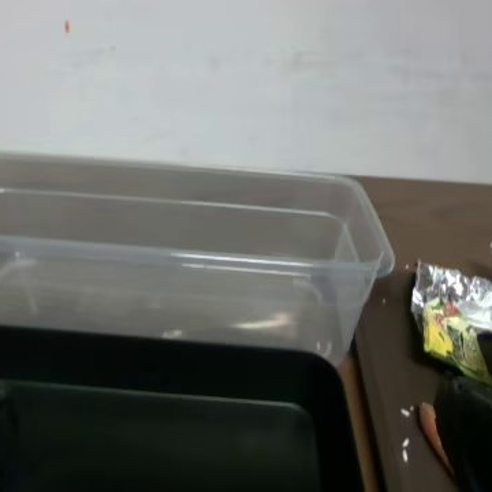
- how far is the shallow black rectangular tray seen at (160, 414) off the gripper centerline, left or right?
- left 4.2 centimetres
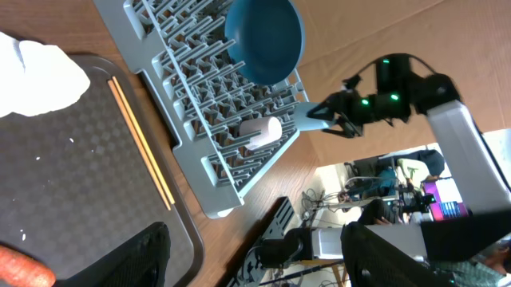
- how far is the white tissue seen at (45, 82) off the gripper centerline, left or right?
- left 27.2 centimetres
